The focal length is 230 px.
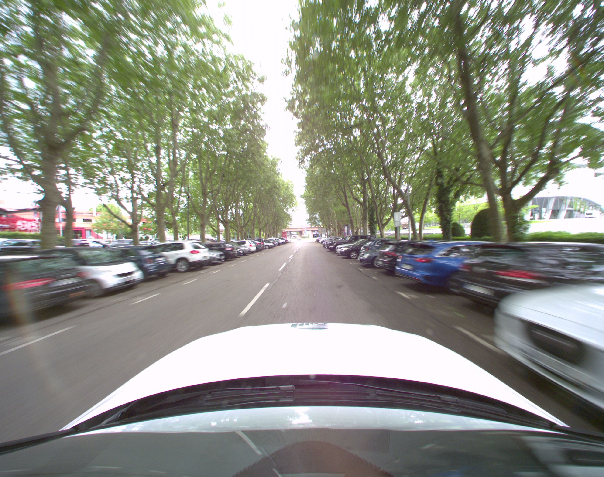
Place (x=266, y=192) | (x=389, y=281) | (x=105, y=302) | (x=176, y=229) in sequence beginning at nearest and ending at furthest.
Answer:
(x=105, y=302)
(x=389, y=281)
(x=176, y=229)
(x=266, y=192)

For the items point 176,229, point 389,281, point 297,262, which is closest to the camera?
point 389,281

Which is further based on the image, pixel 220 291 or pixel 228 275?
pixel 228 275

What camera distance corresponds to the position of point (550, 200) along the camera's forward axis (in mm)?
78938

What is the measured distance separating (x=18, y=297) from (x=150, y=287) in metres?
3.66

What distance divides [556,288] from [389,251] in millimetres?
6278

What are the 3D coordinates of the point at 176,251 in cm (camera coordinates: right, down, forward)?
(-677, 75, 1176)

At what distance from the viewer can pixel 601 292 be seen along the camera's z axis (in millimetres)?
2318

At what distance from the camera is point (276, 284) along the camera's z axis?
7585 millimetres

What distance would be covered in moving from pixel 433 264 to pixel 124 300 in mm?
8570

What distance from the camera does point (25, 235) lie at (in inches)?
1183

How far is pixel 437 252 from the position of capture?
6.29 m

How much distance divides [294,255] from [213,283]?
1124 cm

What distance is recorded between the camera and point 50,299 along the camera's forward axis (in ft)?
16.0

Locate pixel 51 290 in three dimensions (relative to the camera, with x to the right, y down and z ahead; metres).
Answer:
(-5.54, 1.15, 4.92)

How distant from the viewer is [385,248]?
9401mm

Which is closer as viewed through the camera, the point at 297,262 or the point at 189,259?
the point at 189,259

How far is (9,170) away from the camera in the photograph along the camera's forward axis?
1767cm

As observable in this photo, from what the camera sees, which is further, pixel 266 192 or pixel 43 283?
pixel 266 192

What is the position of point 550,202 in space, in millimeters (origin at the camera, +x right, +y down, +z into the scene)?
(85107, -11770, 78743)

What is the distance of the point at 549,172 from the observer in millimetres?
15178

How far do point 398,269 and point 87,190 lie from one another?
1261 inches

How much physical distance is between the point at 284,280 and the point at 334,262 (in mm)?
5908
